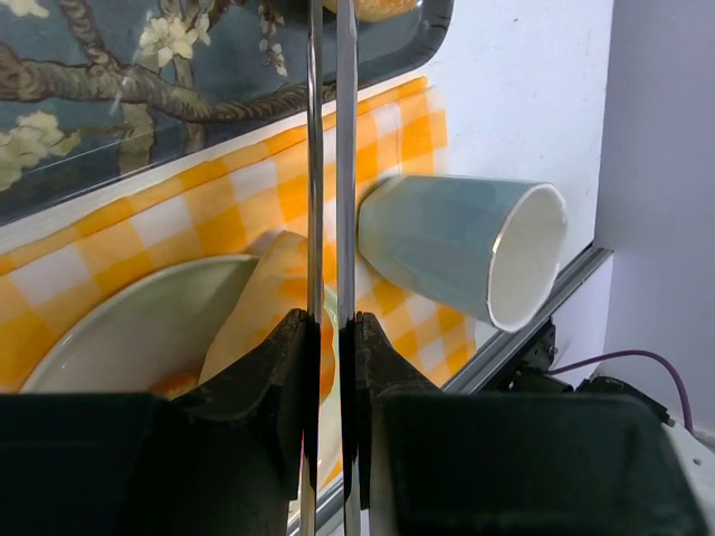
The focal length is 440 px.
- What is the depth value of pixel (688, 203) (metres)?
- The camera is 0.558 metres from pixel (688, 203).
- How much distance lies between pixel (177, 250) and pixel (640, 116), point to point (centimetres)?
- Just about 57.0 centimetres.
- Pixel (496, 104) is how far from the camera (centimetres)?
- Roughly 37.2 centimetres from the viewpoint.
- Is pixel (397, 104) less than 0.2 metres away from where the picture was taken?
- no
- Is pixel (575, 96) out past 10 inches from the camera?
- yes
